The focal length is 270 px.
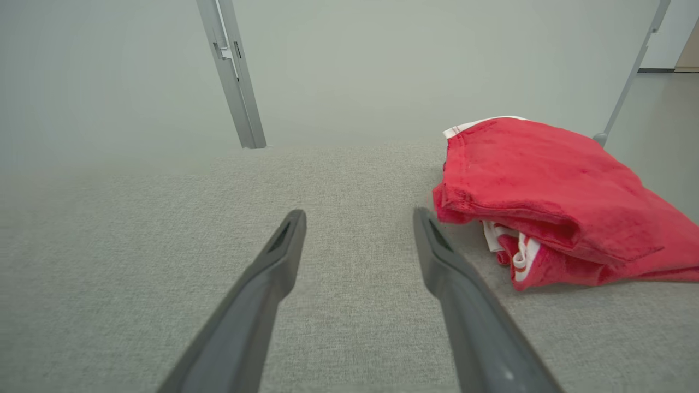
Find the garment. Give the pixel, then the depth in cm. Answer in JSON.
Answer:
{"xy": [557, 197], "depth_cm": 17.6}

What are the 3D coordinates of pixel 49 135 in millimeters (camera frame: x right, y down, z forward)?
(-872, -174, 744)

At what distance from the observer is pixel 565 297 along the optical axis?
0.623 feet

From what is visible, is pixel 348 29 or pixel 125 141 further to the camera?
pixel 125 141

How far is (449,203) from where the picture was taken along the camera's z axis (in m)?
0.194

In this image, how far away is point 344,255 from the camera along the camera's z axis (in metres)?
0.229

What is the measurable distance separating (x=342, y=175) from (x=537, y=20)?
0.607 metres

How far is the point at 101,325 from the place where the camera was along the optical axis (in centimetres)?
19.1

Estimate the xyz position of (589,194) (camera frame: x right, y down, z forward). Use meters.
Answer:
(0.171, 0.000, 0.184)

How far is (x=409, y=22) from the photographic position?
0.584m

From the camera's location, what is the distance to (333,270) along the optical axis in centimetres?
21.8

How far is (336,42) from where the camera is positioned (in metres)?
0.610

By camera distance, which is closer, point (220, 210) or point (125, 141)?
point (220, 210)

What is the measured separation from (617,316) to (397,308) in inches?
6.04

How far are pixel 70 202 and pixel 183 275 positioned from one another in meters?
0.253

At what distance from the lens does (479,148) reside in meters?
0.250

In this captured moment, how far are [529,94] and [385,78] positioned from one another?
36.5 cm

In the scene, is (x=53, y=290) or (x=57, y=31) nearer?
(x=53, y=290)
